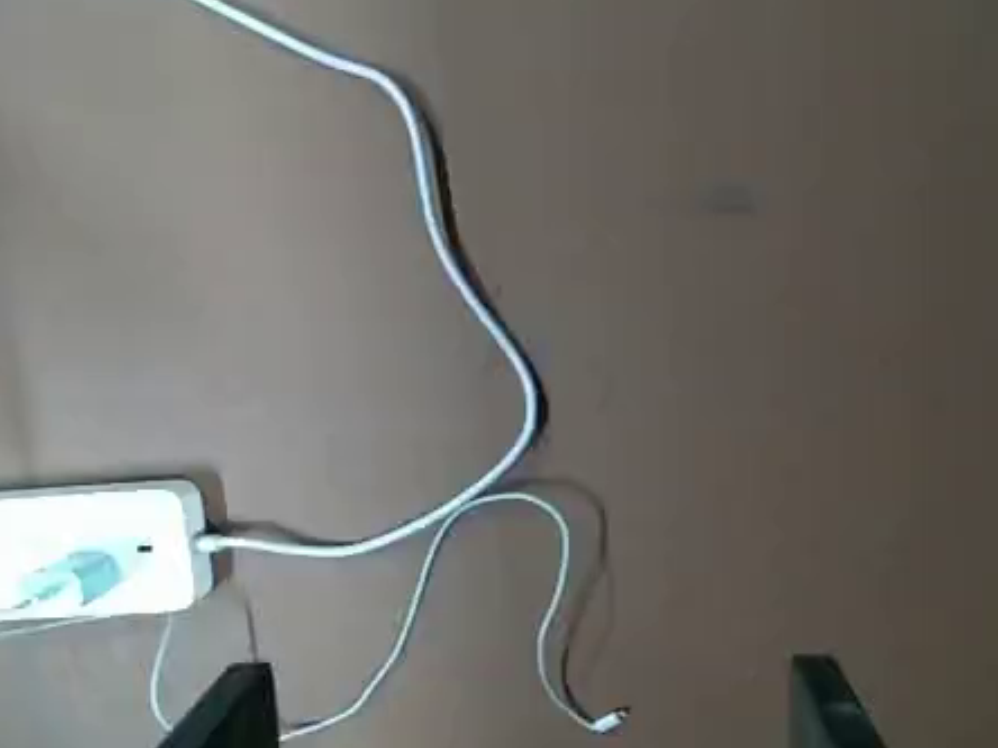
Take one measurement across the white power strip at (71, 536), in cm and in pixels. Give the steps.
Real size ≈ 8.6 cm
Endpoints: (68, 488), (77, 616)
Size in pixels = √((77 − 68)² + (616 − 488)²) = 128 px
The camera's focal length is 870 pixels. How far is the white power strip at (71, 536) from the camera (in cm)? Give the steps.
Distance = focal length × real size / size in pixels = 870 × 8.6 / 128 = 58.5 cm
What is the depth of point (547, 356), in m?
0.593
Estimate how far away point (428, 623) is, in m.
0.620
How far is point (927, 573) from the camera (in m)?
0.595
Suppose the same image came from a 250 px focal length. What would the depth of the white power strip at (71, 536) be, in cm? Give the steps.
Distance = focal length × real size / size in pixels = 250 × 8.6 / 128 = 16.8 cm
